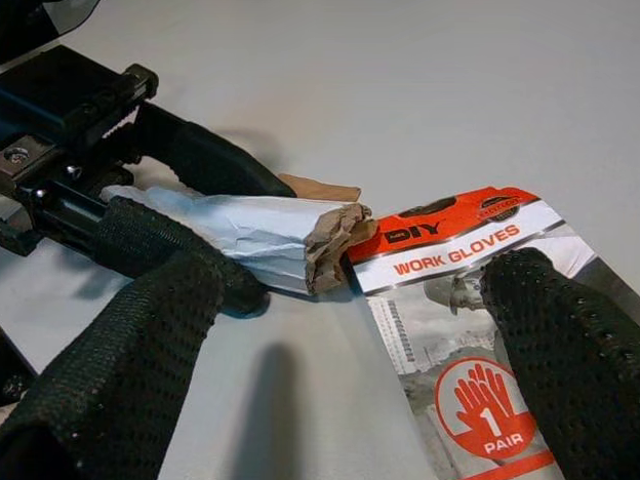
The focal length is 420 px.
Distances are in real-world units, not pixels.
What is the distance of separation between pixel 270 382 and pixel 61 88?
0.121 metres

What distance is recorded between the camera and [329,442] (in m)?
0.115

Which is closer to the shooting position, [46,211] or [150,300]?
[150,300]

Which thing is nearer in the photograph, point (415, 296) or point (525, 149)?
point (415, 296)

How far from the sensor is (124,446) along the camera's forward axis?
61 millimetres

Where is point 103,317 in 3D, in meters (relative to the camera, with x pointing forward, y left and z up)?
(0.068, 0.035, -0.013)

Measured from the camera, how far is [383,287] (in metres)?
0.134

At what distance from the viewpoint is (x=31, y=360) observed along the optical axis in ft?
0.492

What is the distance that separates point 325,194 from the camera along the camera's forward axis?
0.164 meters

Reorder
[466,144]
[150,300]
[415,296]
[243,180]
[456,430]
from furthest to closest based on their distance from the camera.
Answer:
[466,144], [243,180], [415,296], [456,430], [150,300]

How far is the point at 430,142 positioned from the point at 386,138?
0.022m

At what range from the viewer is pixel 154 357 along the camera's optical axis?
69 millimetres

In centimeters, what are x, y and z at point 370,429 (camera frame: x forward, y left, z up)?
(11.4, -1.4, -5.2)

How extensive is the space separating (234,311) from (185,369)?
63mm

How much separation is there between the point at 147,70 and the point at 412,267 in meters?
0.133

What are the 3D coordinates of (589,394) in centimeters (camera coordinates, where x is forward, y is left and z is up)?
(6.5, -4.2, -2.4)

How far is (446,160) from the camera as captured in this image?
0.186 meters

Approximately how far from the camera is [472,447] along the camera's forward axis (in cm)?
10.4

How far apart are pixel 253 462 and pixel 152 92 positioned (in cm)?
14.5

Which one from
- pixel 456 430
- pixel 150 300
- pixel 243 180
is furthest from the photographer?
pixel 243 180

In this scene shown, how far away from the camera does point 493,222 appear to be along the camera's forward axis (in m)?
0.141

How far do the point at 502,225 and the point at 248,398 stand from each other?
0.100 metres

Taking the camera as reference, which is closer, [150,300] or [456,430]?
[150,300]
